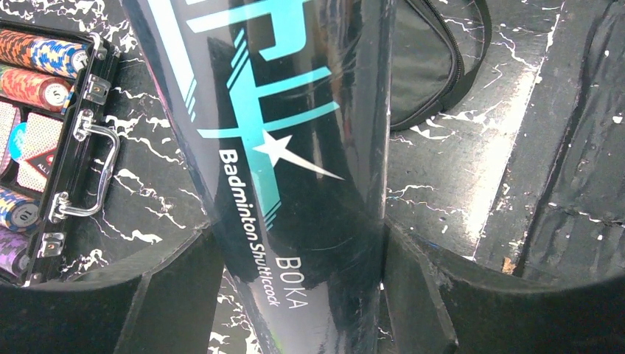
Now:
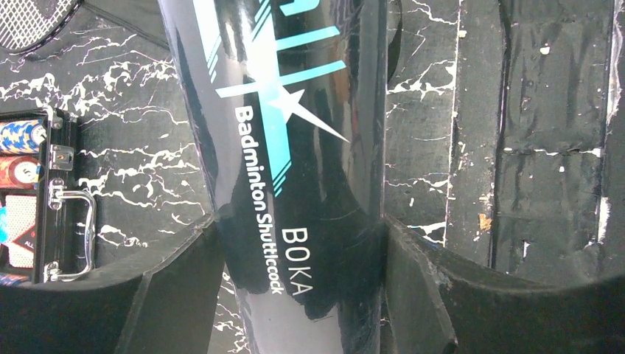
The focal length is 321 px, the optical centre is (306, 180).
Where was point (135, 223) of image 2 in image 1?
[157, 175]
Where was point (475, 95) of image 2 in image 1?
[534, 143]
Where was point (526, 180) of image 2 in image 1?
[562, 238]
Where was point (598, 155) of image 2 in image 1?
out of view
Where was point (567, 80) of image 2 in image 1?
out of view
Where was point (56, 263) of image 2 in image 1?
[66, 194]
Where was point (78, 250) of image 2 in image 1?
[90, 186]
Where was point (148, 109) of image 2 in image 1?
hidden
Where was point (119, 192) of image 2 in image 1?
[146, 139]
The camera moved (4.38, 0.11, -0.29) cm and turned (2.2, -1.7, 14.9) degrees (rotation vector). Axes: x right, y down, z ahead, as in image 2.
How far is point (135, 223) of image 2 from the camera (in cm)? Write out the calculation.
Match in image 1: (157, 175)
Lens distortion: small
Without the rotation = (157, 175) rotated by (-2.2, 1.7, -14.9) degrees = (173, 224)
Shift in x = 173 − 135 = 38 px
Pixels from centre = 173 − 306 = -133 px
Depth = (focal length × move right − pixels from centre × move ahead) / shift = (321 × 4.38 − (-133) × (-0.29)) / 38 = (1405.98 − 38.57) / 38 = 1367.41 / 38 = 36.0 cm
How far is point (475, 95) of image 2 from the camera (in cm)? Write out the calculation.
Match in image 1: (534, 143)
Lens distortion: small
Without the rotation = (534, 143) rotated by (-2.2, 1.7, -14.9) degrees = (531, 95)
Shift in x = 531 − 475 = 56 px
Pixels from centre = 531 − 306 = 225 px
Depth = (focal length × move right − pixels from centre × move ahead) / shift = (321 × 4.38 − 225 × (-0.29)) / 56 = (1405.98 − (-65.25)) / 56 = 1471.23 / 56 = 26.3 cm
